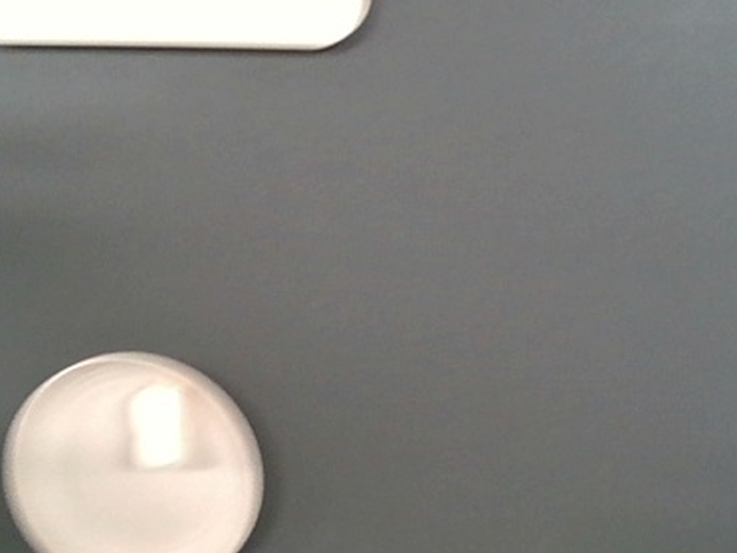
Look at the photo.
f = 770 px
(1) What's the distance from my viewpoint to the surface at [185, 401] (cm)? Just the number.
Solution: 58.8
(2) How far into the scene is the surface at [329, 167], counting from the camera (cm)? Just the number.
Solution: 57.2
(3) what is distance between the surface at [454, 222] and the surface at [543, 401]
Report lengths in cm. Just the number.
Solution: 15.3
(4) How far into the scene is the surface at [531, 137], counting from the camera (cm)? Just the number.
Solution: 56.4
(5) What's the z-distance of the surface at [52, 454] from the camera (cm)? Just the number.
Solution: 59.6
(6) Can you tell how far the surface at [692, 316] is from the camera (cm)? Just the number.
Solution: 57.5
